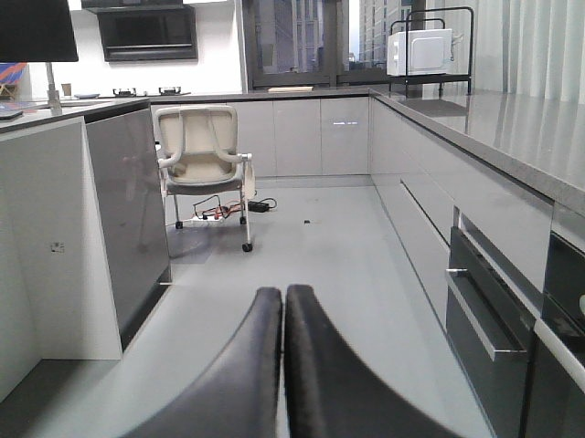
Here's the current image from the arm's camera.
Operator: quick check: the wheeled chair at (202,151) or the spot at (37,252) closer to cam? Tell me briefly.
Robot: The spot at (37,252).
Operator: Hey, which is nearer the camera, the microwave at (418,53) or the spot at (162,371)? Answer in a sentence.
Robot: The spot at (162,371) is in front.
Operator: What's the camera's distance to the spot at (496,232)? Give it in meters. Tell me briefly.
Robot: Roughly 1.06 meters.
Operator: Which is farther away in this picture, the spot at (447,65) or the spot at (345,214)? Tell me briefly.
Robot: Probably the spot at (345,214).
